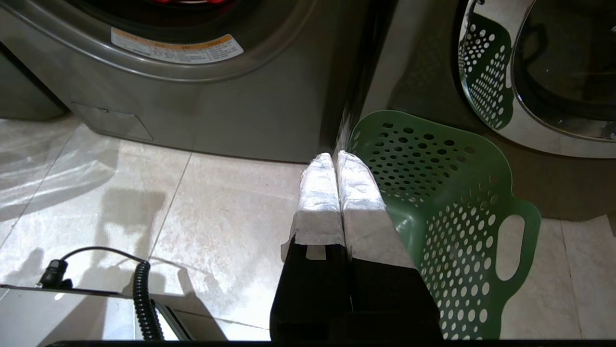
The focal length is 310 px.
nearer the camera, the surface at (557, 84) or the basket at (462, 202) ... The surface at (557, 84)
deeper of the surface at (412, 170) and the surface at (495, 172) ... The surface at (412, 170)
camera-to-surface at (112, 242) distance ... 73.9 cm
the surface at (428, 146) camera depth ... 60.7 cm
